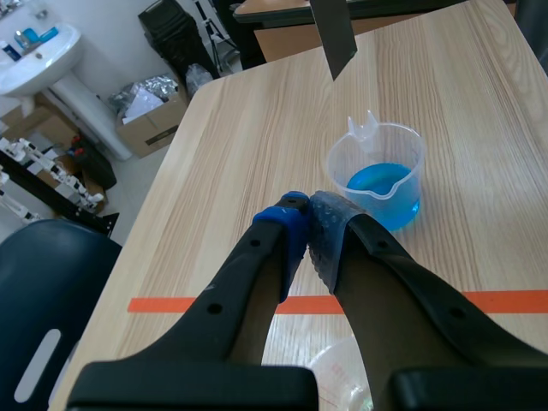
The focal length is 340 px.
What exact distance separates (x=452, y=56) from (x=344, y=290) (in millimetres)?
539

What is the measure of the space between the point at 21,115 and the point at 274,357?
242.1 centimetres

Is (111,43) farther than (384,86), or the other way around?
(111,43)

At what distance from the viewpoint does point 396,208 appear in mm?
325

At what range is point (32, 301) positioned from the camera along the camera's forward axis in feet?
1.76

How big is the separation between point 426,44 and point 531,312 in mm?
454

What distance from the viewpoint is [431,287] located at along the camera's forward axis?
0.07 m

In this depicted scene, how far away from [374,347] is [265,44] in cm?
109.4

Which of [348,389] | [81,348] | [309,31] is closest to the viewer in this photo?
[348,389]

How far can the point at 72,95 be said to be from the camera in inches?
80.03

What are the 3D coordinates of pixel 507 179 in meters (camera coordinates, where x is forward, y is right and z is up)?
(0.351, 0.243, 0.034)

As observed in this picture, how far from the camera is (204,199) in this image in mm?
525

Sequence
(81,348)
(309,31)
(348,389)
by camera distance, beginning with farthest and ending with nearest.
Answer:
(309,31), (81,348), (348,389)

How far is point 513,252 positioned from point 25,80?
2.25 meters

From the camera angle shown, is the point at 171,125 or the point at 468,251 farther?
the point at 171,125

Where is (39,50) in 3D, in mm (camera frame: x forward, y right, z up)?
(1972, -1403, 952)

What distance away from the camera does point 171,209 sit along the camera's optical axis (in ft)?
1.78

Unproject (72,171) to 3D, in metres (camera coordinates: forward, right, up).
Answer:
(2.017, -1.235, 0.241)

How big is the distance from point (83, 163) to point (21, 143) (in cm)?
45.9

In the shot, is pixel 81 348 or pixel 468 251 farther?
pixel 81 348

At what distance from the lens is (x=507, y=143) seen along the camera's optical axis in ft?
1.24

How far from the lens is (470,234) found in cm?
33.1

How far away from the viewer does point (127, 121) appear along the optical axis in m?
2.10
